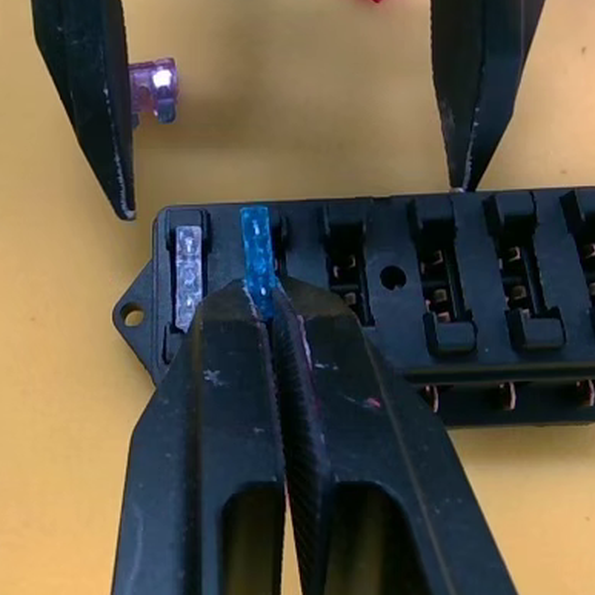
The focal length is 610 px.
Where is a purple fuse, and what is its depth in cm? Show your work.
Location: (154, 77)
Opposite edges: (153, 62), (153, 113)
Size in the image = 113 - 62 = 51 px
Actual size ≈ 1.3 cm
Depth = focal length × actual size / size in the image = 610 × 1.3 / 51 = 15.5 cm
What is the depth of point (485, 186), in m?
0.144
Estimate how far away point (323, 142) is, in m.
0.151
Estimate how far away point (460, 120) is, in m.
0.124
